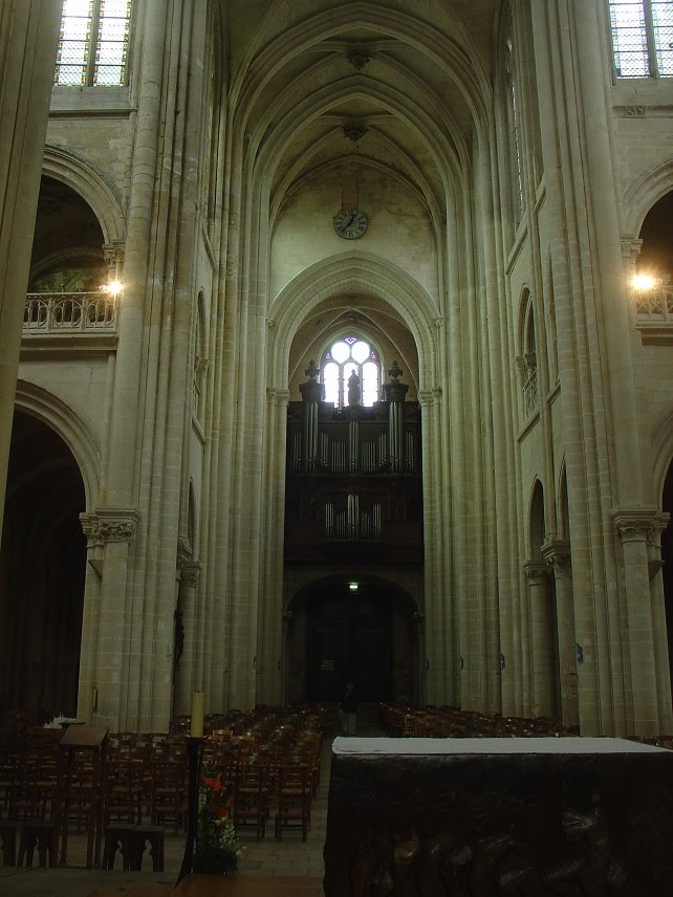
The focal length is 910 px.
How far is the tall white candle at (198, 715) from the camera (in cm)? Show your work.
Edge pixels: (198, 691), (196, 738)
Real size ≈ 34.9 cm
Apparent size = √((198 − 196)² + (738 − 691)²) = 47 px
Distance from the camera = focal length × real size ÷ apparent size = 910 × 34.9 ÷ 47 = 675.7 cm
